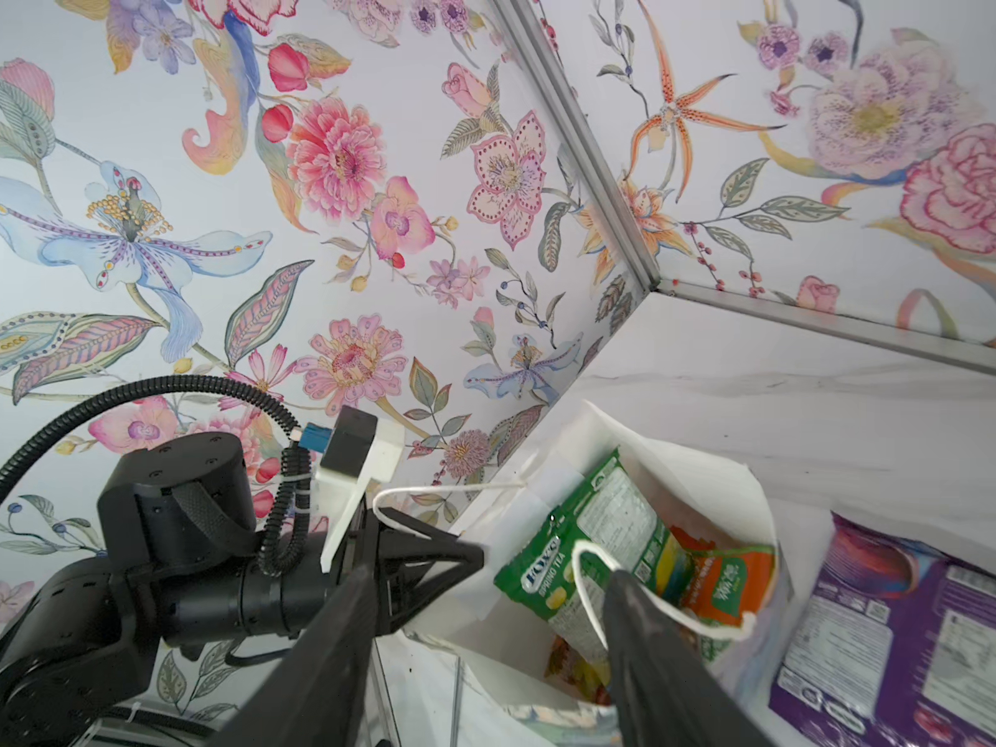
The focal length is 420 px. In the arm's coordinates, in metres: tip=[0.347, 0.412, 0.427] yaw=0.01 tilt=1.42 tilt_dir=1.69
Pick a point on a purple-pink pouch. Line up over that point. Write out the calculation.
Purple-pink pouch: pixel (922, 644)
Where the gripper would land: below the image
Gap right in the image ≈ 0.124 m
Gap up in the image ≈ 0.072 m
Image right, in the arm's axes = (cos(yaw), sin(yaw)) = (cos(0.01), sin(0.01)) = (1.000, 0.010)
Image up, in the arm's axes = (-sin(yaw), cos(yaw)) = (-0.010, 1.000)
Move = gap right * image right + gap up * image up = 0.124 * (1.000, 0.010) + 0.072 * (-0.010, 1.000) = (0.123, 0.073) m
Goal = tip + move = (0.347, 0.412) + (0.123, 0.073) = (0.470, 0.485) m
Length of the move = sqrt(0.123^2 + 0.073^2) = 0.143 m
Already lined up (within 0.02 m)? 0.143 >= 0.02, so no
